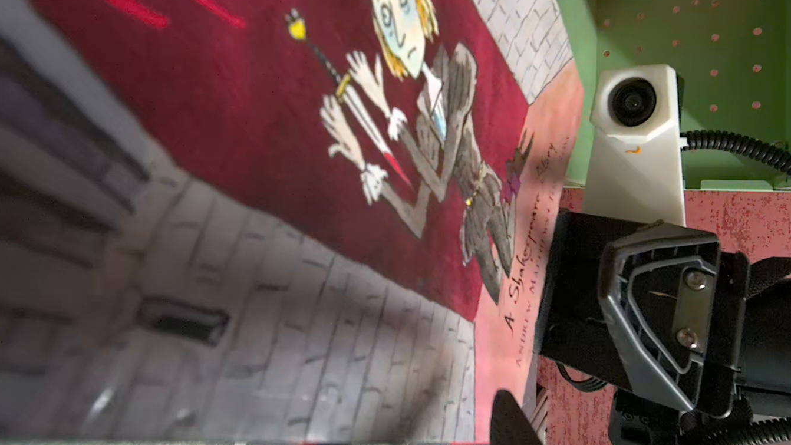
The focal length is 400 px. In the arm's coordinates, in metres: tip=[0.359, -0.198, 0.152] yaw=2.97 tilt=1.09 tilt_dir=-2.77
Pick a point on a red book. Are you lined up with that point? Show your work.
Red book: pixel (227, 81)
Spot straight below the gripper: (418, 418)
Offset right in the image ~ -0.048 m
Offset up in the image ~ 0.065 m
Image right, in the arm's axes = (cos(yaw), sin(yaw)) = (cos(2.97), sin(2.97)) = (-0.985, 0.171)
Image up, in the arm's axes = (-sin(yaw), cos(yaw)) = (-0.171, -0.985)
Move = offset right * image right + offset up * image up = -0.048 * (-0.985, 0.171) + 0.065 * (-0.171, -0.985) = (0.036, -0.072) m
Target = tip + move = (0.359, -0.198) + (0.036, -0.072) = (0.395, -0.270) m
Length of the move = sqrt(0.036**2 + (-0.072)**2) = 0.080 m
Lined up (within 0.02 m)? 0.080 >= 0.02, so no
